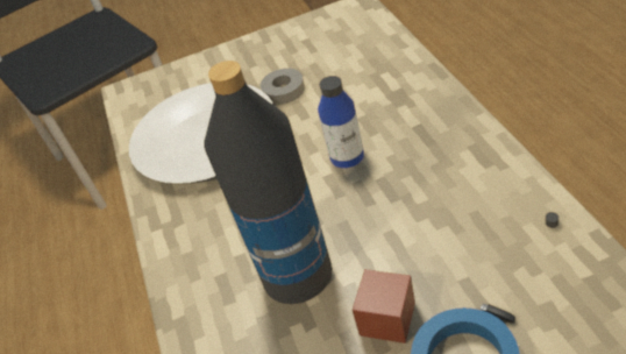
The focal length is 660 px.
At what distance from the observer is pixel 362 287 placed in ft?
2.35

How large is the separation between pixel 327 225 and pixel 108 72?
1446mm

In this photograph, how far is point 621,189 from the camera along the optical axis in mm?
1930

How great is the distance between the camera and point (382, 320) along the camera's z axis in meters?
0.70

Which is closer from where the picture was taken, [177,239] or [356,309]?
[356,309]

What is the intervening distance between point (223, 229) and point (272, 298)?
0.14 metres

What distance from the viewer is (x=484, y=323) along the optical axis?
68.8cm

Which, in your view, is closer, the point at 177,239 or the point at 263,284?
the point at 263,284

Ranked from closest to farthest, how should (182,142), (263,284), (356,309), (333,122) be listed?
1. (356,309)
2. (263,284)
3. (333,122)
4. (182,142)

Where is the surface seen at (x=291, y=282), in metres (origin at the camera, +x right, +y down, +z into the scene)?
(-0.024, 0.119, 0.753)

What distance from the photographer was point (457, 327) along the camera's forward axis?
0.70m

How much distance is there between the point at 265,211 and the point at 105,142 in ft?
6.80

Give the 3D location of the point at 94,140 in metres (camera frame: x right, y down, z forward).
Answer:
(-0.848, -0.145, 2.614)

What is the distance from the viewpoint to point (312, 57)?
112.7cm

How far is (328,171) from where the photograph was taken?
92.5cm

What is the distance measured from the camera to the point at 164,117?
1.07 metres

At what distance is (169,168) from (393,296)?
0.43m
